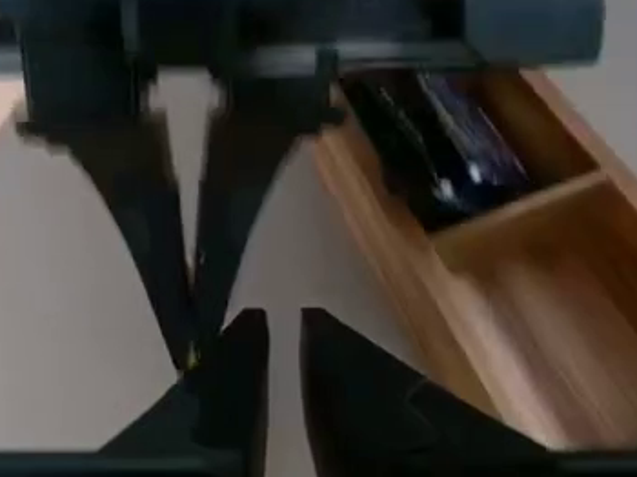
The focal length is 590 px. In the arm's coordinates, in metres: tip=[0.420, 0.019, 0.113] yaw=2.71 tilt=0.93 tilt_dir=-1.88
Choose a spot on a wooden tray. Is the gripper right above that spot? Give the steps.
Wooden tray: pixel (577, 321)
Where the gripper would land: (315, 466)
Error right in the picture ≈ 0.097 m
Error up in the picture ≈ 0.045 m
Picture right, in the arm's axes = (cos(yaw), sin(yaw)) = (cos(2.71), sin(2.71)) = (-0.908, 0.418)
Picture up, in the arm's axes = (-sin(yaw), cos(yaw)) = (-0.418, -0.908)
Move = error right × picture right + error up × picture up = 0.097 × (-0.908, 0.418) + 0.045 × (-0.418, -0.908) = (-0.107, 0.000) m
Goal = tip + move = (0.420, 0.019) + (-0.107, 0.000) = (0.313, 0.019) m
Length of the move = √((-0.107)² + 0.000²) = 0.107 m
Lined up (within 0.02 m)? 0.107 ≥ 0.02, so no
